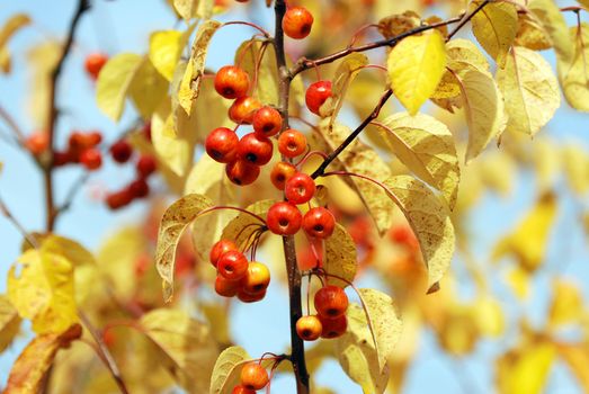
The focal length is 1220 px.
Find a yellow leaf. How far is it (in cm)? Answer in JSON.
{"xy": [425, 223], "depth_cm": 43.7}
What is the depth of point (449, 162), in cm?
44.2
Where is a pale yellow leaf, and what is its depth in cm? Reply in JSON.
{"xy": [173, 235], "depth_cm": 44.2}
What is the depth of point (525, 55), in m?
0.452
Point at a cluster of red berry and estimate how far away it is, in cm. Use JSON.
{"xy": [238, 274], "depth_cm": 42.8}
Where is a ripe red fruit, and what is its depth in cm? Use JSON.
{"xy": [232, 82], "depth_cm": 44.0}
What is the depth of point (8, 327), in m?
0.519
